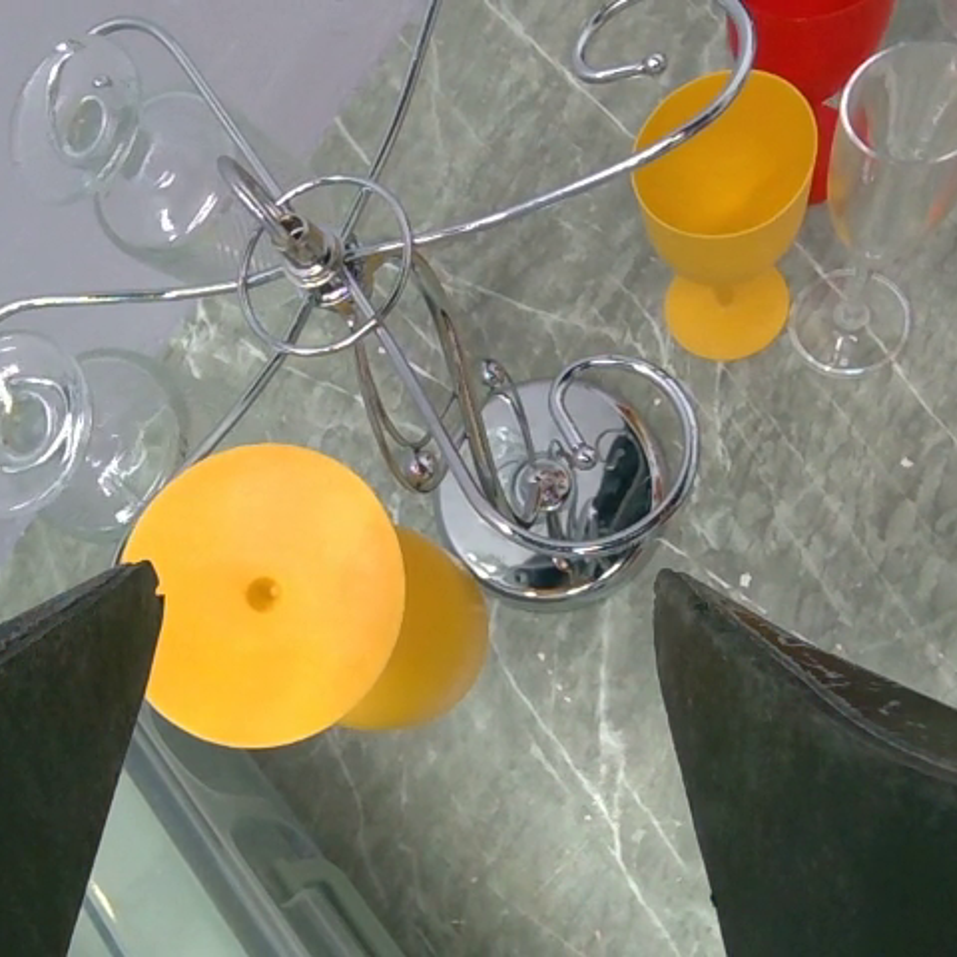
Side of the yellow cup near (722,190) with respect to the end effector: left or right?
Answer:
Easy: right.
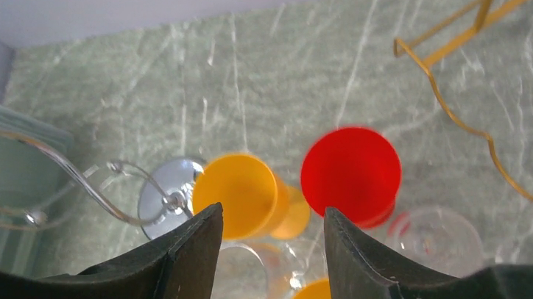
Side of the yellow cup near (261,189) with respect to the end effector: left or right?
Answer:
Easy: left.
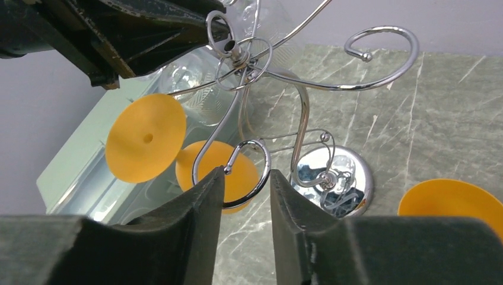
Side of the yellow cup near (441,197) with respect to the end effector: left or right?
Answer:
Easy: right.
